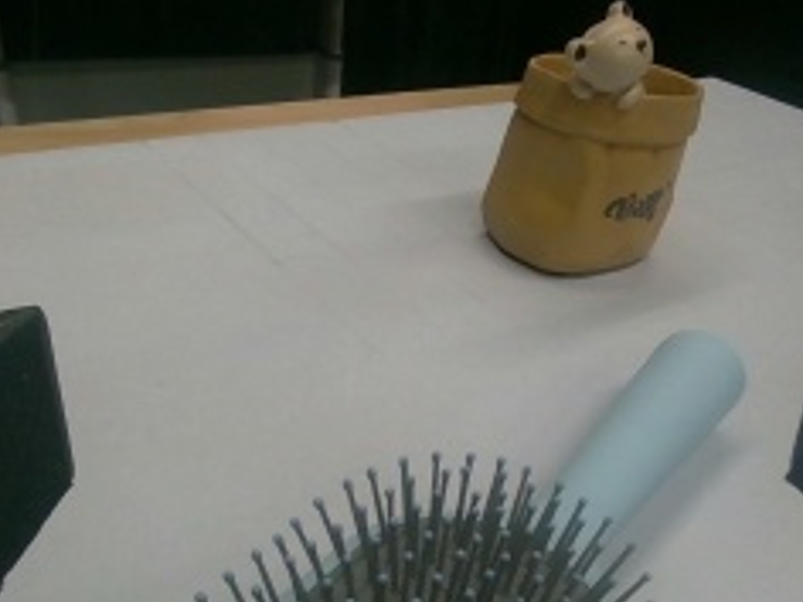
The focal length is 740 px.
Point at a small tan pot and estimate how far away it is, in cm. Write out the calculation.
Location: (586, 168)
Endpoints: (556, 271), (610, 95)
Span in pixels = √((610 - 556)² + (271 - 95)²) = 184 px
True span ≈ 7.2 cm
Distance = focal length · true span / span in pixels = 740 · 7.2 / 184 = 29.0 cm
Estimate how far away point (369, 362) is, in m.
0.25
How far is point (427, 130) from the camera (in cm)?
46.9
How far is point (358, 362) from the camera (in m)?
0.25
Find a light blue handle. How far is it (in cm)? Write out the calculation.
Location: (682, 389)
Endpoints: (618, 398), (685, 455)
Span in pixels = √((685 - 618)² + (455 - 398)²) = 88 px
True span ≈ 2.5 cm
Distance = focal length · true span / span in pixels = 740 · 2.5 / 88 = 21.0 cm
